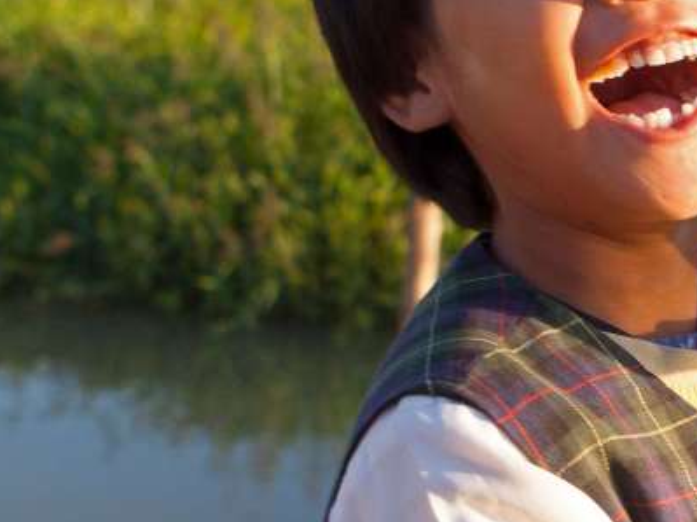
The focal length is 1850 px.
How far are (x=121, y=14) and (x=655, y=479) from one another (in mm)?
7653

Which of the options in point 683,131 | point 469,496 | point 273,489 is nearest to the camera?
point 469,496

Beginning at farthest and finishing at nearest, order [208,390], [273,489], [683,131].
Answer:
[208,390], [273,489], [683,131]

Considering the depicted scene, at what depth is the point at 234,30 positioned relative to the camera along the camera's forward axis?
25.1 feet

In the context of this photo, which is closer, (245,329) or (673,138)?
(673,138)

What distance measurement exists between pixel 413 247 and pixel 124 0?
6.21m

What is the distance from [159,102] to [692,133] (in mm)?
6041

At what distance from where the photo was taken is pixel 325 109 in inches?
264

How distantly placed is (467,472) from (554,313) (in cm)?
19

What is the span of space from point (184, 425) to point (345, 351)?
2.66ft

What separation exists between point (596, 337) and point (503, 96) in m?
0.17

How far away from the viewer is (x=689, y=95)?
1217 millimetres

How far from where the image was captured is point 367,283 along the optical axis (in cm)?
641

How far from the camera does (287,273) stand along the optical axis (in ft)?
20.9

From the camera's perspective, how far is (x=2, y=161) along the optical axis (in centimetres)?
743

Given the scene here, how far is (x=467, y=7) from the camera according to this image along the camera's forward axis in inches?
47.2

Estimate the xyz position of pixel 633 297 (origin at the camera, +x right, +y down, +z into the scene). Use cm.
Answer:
(19, 3, 124)

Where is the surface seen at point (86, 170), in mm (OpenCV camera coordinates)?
(-954, -343, 7075)

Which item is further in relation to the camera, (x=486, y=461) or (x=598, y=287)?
(x=598, y=287)

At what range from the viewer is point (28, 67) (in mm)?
7643

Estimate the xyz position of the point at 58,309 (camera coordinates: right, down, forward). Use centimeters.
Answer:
(-101, 17, 685)

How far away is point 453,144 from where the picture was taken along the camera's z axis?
1366 mm
